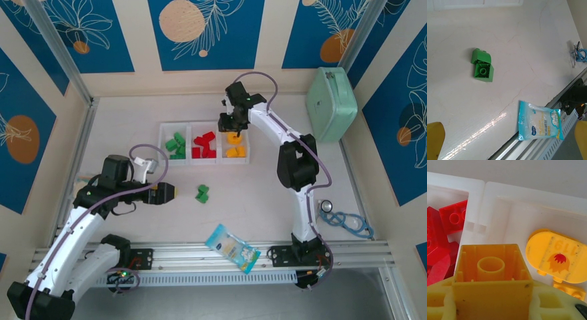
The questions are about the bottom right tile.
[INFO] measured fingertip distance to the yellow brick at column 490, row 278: 21 millimetres
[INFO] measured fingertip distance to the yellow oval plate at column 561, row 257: 82 millimetres
